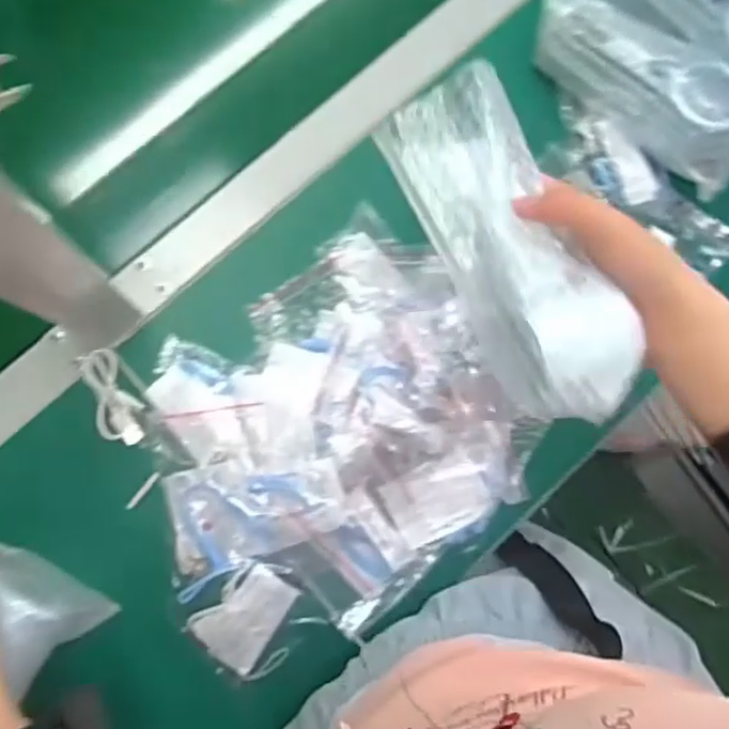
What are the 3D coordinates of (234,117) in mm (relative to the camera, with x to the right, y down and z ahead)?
(-193, -366, 1024)

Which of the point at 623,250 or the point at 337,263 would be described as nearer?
the point at 623,250

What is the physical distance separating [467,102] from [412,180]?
51 millimetres

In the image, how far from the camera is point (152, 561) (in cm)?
52.0

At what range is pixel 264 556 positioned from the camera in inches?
20.27

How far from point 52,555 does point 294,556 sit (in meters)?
0.174

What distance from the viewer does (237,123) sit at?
1028 mm

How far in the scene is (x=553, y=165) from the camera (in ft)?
1.875

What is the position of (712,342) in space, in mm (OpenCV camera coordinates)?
(172, -12, 382)

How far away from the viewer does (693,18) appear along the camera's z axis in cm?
57.0

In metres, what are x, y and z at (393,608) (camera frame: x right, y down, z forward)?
(0.018, 0.174, 0.536)

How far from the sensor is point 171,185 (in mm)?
1028

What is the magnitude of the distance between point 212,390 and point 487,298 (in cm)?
22.9

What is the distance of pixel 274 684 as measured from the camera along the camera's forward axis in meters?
0.530

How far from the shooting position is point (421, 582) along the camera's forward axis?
0.538 metres

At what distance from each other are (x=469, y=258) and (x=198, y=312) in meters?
0.235

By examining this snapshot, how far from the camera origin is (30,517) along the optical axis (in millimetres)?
501

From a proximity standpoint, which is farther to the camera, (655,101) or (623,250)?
(655,101)

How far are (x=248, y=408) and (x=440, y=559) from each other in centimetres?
17.7

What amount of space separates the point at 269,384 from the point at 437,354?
0.123 metres

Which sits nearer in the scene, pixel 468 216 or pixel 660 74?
pixel 468 216
